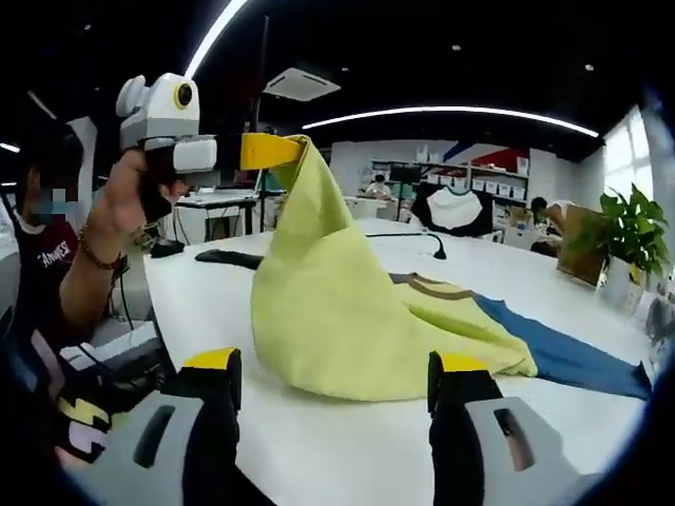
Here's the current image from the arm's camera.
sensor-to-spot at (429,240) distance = 0.78 m
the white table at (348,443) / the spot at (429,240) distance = 0.77 m
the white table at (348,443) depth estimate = 0.11 m
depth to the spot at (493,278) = 0.42 m
